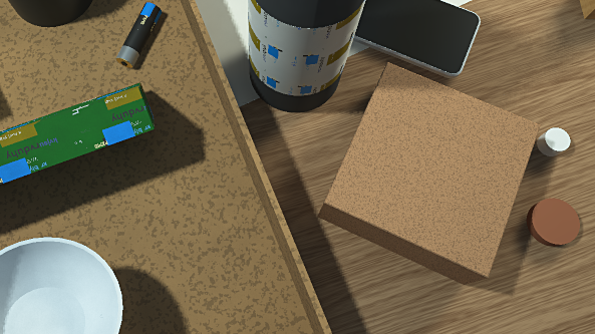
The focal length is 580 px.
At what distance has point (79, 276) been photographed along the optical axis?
431 millimetres

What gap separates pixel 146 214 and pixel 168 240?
0.030 m

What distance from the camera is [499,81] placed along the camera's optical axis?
1.869 ft

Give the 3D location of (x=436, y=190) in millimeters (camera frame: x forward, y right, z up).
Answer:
(475, 111, -18)

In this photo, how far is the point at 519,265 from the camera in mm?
519

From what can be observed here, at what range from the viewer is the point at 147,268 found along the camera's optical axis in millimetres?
492

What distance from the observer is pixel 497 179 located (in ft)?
1.579

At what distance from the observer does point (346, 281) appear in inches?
19.86

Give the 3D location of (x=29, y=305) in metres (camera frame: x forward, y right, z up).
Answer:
(0.420, -0.199, -0.103)

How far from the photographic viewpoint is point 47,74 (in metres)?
0.537

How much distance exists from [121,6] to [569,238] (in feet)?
1.527

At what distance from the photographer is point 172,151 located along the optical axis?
0.523 meters

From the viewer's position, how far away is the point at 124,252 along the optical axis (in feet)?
1.622

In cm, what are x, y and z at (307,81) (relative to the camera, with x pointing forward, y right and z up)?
(48.1, 0.8, 7.1)
